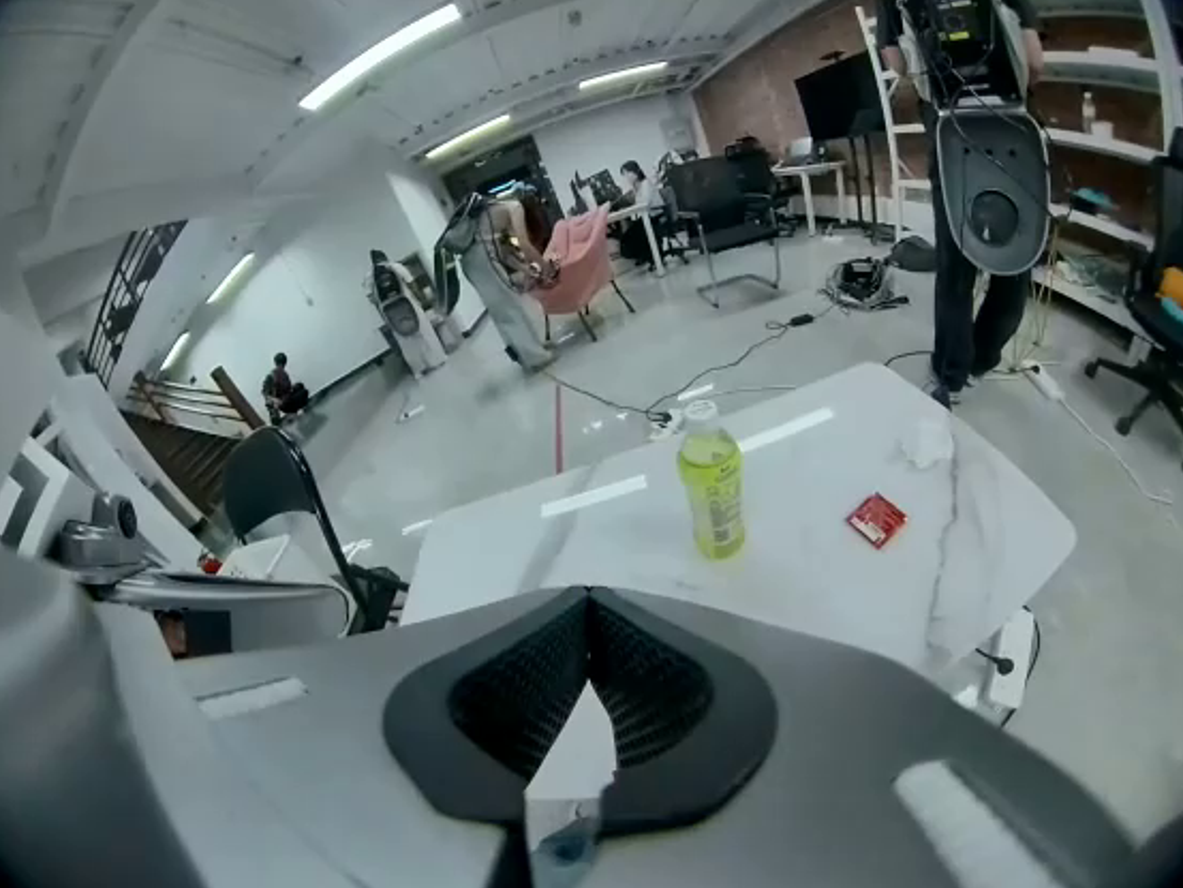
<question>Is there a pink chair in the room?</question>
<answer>Yes, there is a pink chair in the background.</answer>
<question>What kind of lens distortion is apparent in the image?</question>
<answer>Wide-angle, fisheye-like distortion</answer>
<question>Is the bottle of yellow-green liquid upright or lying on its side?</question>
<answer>Upright</answer>
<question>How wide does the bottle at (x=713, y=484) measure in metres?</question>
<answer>0.056 m</answer>
